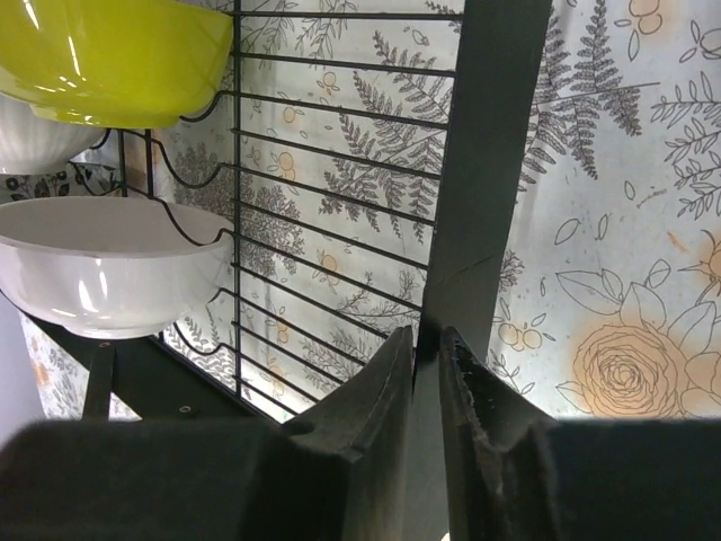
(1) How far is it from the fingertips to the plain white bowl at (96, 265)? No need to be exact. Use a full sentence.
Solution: The plain white bowl at (96, 265) is located 16 cm from the end effector's fingertips.
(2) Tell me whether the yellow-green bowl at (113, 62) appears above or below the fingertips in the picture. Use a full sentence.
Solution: In the picture, the yellow-green bowl at (113, 62) is above the fingertips.
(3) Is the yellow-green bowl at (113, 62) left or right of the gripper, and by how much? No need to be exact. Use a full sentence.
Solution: In the left-right direction, the yellow-green bowl at (113, 62) is displaced from the claw by 12 cm to the left.
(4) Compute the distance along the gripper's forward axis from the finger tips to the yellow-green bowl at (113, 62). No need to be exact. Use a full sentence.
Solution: To be level with the yellow-green bowl at (113, 62), the gripper must still advance 10 cm.
